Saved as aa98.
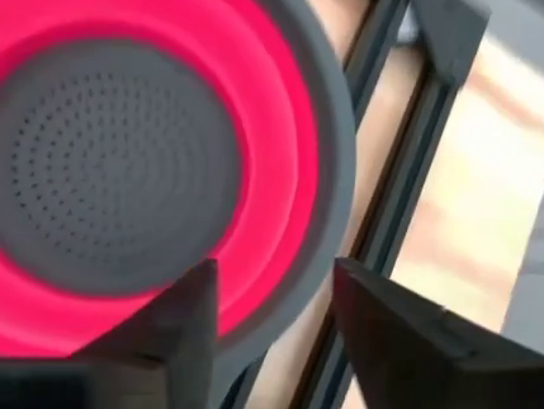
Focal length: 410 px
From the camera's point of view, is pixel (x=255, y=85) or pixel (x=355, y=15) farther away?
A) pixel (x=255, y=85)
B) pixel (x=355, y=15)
B) pixel (x=355, y=15)
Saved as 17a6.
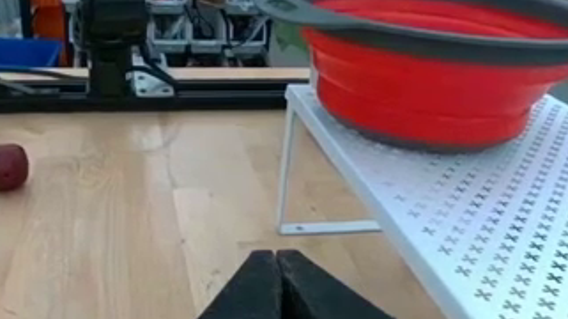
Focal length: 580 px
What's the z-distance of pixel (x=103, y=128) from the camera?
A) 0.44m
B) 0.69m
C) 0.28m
B) 0.69m
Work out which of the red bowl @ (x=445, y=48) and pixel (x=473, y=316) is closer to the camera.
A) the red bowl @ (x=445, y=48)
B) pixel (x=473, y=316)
B) pixel (x=473, y=316)
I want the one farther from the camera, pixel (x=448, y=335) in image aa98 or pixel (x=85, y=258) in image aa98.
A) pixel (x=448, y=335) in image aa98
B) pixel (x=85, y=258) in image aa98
B) pixel (x=85, y=258) in image aa98
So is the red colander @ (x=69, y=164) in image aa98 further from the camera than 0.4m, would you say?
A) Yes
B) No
B) No
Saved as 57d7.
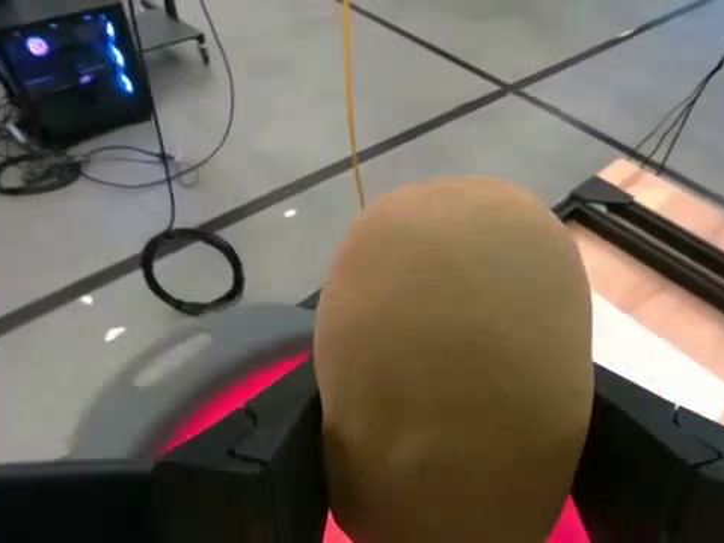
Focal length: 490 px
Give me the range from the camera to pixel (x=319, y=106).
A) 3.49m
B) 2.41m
B) 2.41m
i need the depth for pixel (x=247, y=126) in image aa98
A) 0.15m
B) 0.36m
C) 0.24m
C) 0.24m
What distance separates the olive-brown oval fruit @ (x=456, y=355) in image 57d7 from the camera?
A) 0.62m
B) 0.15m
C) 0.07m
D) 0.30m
C) 0.07m
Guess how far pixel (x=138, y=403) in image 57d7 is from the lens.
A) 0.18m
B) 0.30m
A) 0.18m
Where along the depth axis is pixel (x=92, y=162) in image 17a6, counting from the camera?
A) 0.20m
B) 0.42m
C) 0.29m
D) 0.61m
D) 0.61m
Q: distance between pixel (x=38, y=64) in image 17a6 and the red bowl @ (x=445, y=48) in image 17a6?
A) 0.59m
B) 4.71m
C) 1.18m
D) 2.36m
D) 2.36m
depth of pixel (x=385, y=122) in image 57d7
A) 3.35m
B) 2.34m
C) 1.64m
B) 2.34m
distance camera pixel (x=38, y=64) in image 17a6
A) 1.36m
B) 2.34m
B) 2.34m
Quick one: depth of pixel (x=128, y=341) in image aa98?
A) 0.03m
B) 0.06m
B) 0.06m
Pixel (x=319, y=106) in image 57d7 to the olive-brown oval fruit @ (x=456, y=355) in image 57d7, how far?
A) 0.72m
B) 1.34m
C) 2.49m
C) 2.49m
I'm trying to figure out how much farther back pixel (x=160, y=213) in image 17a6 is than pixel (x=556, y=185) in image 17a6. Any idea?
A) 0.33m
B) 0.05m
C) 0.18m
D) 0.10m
C) 0.18m
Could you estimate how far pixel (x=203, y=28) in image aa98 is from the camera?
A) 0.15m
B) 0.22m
B) 0.22m
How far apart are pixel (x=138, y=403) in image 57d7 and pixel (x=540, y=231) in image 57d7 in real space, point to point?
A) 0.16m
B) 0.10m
A) 0.16m
